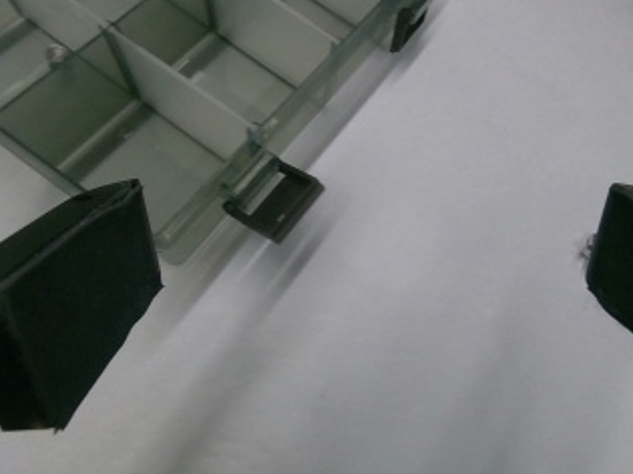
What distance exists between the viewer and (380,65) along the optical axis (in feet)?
0.691

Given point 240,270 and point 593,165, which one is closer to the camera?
point 240,270

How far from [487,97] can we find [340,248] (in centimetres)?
11.1

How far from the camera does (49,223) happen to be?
70mm

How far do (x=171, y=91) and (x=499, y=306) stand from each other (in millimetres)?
154

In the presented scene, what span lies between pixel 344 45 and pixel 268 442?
14.7 cm

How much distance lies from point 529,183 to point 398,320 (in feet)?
0.308

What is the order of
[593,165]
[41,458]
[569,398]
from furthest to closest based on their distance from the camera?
[593,165] > [569,398] > [41,458]

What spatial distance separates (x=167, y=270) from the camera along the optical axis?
0.558 ft

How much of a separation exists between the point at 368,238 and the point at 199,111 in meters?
0.082

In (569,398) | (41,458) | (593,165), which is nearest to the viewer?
(41,458)

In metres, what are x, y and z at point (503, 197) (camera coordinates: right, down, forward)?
(0.086, -0.018, 0.195)

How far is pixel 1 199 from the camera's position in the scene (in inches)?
6.79

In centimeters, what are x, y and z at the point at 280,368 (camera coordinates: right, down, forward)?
(-1.3, 4.9, 16.3)

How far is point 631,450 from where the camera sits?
16.6 centimetres

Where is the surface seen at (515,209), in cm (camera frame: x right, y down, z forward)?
(9.2, -1.3, 19.4)

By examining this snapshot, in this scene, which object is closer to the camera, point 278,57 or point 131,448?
point 131,448

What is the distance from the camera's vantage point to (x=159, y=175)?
0.182 meters

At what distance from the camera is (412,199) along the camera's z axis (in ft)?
0.623

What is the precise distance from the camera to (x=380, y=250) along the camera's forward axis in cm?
18.1

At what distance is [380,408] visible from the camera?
161mm

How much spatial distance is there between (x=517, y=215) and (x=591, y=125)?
0.240 feet
